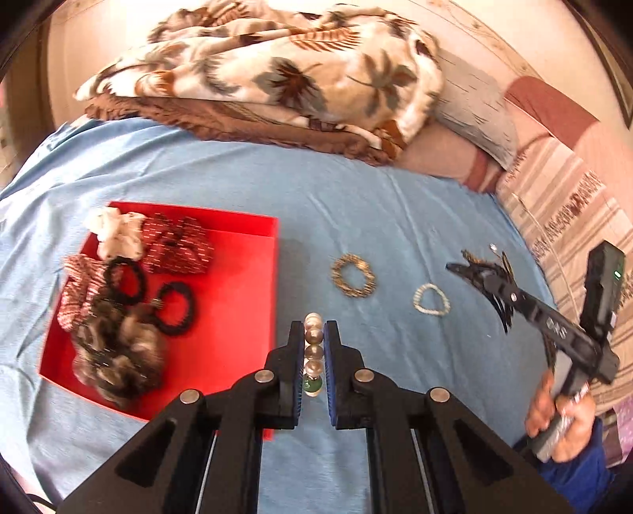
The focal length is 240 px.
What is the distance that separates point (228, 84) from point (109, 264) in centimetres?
36.7

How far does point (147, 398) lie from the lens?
15.4 cm

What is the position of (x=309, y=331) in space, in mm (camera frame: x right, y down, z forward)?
(-3, 35, 123)

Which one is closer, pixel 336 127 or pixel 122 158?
pixel 122 158

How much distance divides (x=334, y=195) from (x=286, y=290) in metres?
0.201

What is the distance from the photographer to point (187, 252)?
21.9 cm

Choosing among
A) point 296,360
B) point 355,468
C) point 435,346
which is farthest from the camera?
point 435,346

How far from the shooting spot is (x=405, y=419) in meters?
0.054

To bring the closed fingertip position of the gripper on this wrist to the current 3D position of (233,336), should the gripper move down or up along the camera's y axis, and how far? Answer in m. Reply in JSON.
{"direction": "down", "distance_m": 0.034}

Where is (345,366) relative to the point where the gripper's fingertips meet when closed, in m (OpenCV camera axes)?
(0.012, 0.002, -0.047)

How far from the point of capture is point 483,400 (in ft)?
0.759

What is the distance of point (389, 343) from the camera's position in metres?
0.262

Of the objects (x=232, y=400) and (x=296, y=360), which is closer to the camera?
(x=232, y=400)

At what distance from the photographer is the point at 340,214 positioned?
14.55 inches

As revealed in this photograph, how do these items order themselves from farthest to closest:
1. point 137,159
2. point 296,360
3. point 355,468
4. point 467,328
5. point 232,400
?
point 137,159 > point 467,328 > point 355,468 > point 296,360 > point 232,400

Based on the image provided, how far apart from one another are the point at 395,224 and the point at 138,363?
399mm

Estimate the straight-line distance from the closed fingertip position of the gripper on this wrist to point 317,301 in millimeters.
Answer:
142

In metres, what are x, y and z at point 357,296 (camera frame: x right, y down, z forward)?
(0.051, 0.039, 0.289)

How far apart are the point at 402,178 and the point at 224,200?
0.392 m

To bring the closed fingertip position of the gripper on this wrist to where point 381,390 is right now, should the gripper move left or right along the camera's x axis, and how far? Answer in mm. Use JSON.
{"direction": "right", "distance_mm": 21}

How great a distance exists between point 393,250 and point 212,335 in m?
0.275

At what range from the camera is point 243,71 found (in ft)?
1.066

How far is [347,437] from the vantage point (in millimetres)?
185

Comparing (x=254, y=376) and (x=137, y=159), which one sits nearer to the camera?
(x=254, y=376)

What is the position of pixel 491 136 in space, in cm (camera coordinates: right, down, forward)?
(47.4, -34.5, 45.3)

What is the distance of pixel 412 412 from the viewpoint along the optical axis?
0.060 m

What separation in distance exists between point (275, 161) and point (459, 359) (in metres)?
0.441
